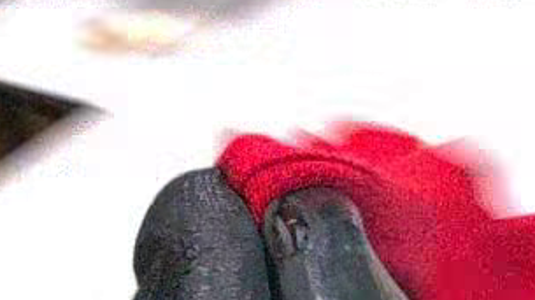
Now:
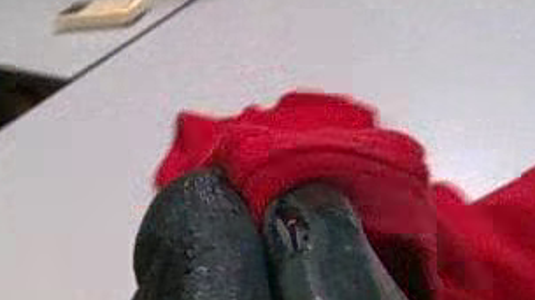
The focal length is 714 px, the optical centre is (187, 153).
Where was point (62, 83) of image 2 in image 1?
[84, 104]
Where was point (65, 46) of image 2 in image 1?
[90, 65]
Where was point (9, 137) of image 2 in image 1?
[34, 161]
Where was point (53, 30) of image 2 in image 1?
[76, 47]
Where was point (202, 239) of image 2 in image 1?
on the gripper
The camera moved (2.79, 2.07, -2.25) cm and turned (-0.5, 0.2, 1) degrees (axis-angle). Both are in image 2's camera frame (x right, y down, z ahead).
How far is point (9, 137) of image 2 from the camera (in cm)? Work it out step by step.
In image 1: (34, 161)
Lens distortion: small
With the camera's turn undone = (34, 161) rotated by (0.5, -0.2, -1) degrees = (32, 157)
Disparity in x = 32 - 9 = 23 px
Pixels from centre = 32 - 187 = -155 px
Depth = (focal length × move right - pixels from centre × move ahead) / disparity = (714 × 2.79 - (-155) × (-2.25)) / 23 = (1992.06 - 348.75) / 23 = 1643.31 / 23 = 71.4 cm
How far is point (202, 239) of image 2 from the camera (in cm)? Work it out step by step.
In image 1: it moves with the camera, so can't triangulate
Depth ≈ 7.4 cm
